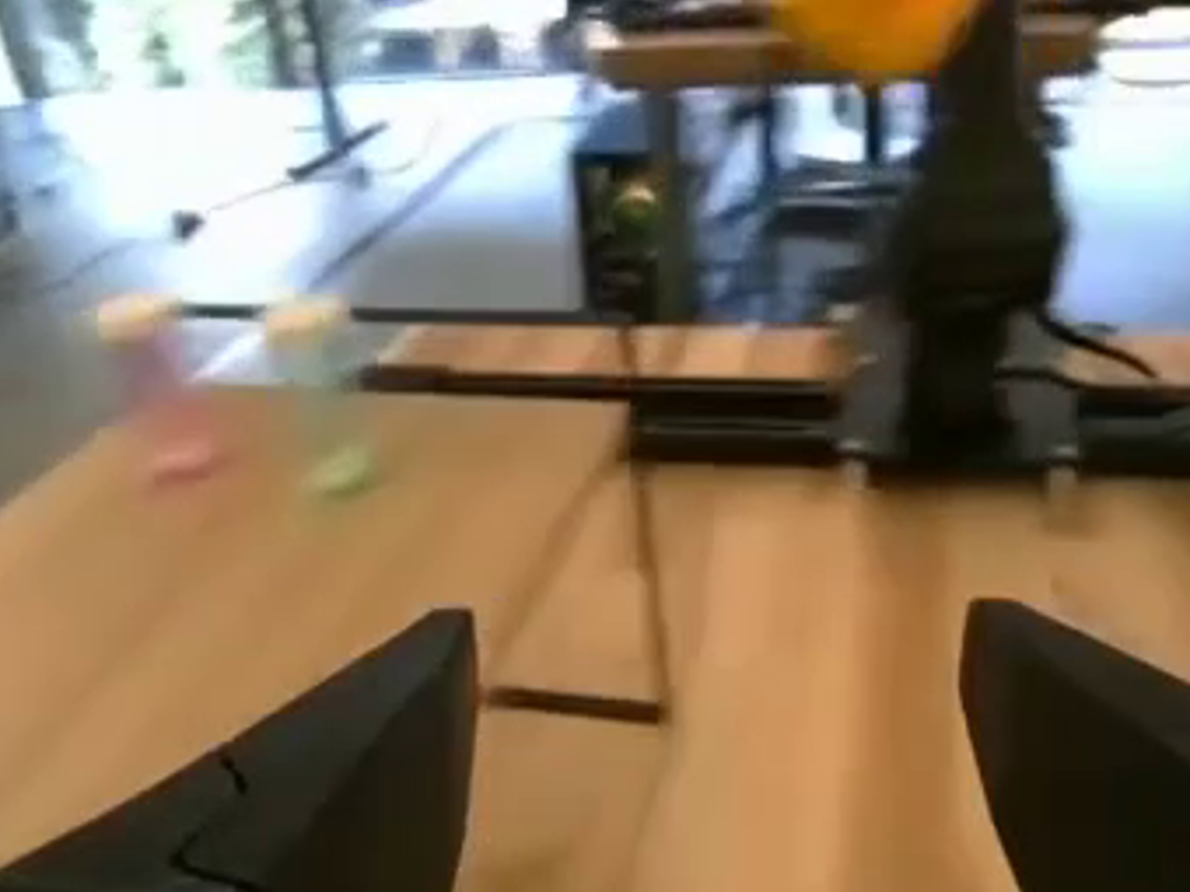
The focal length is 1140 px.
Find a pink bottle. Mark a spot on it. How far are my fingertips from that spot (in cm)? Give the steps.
Where the fingertips would meet: pixel (719, 656), depth ≈ 11.0 cm
Pink bottle: pixel (138, 320), depth ≈ 40.4 cm
Forward = object depth - fingertip depth = 40.4 - 11.0 = 29.4 cm
Right of the fingertips ≈ -18.0 cm
Down from the fingertips ≈ -6.9 cm
Distance = √(forward² + right² + down²) = √(29.4² + (-18.0)² + (-6.9)²) = 35.2 cm
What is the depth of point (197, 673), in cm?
30.0
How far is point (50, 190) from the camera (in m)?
4.446
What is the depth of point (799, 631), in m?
0.522
